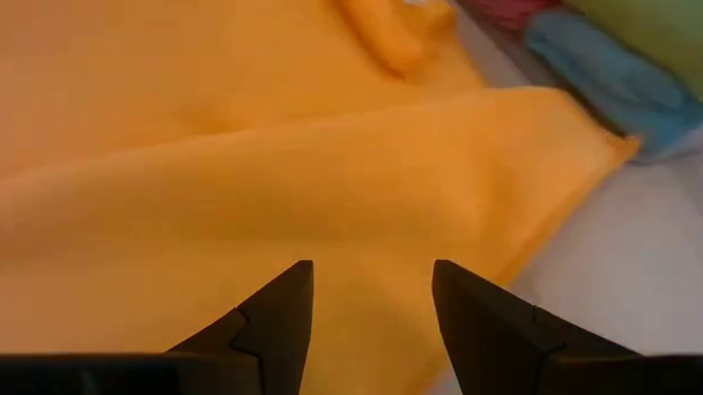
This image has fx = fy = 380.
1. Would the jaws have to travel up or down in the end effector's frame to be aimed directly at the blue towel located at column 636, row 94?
Up.
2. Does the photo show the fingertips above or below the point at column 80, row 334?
Above.
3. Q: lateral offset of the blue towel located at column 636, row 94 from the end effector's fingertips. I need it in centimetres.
13.3 cm right.
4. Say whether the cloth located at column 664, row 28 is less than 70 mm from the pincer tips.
No.
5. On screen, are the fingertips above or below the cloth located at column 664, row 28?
Below.
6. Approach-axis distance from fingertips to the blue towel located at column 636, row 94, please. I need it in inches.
3.8 in.
